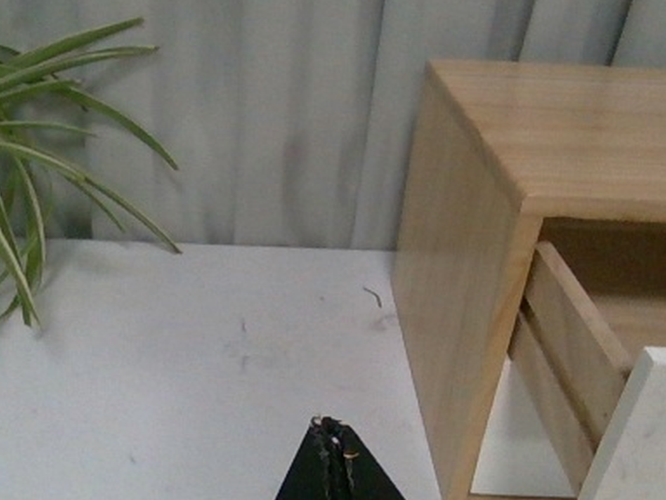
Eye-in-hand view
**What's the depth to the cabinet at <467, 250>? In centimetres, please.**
40.9 cm.

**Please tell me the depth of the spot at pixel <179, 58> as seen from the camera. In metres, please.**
0.599 m.

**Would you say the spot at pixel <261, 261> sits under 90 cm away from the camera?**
Yep.

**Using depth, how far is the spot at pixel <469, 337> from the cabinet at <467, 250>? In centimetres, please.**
5.1 cm.

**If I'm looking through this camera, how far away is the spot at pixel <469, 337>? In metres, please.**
0.394 m.

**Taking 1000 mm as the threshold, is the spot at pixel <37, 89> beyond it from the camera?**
Nope.

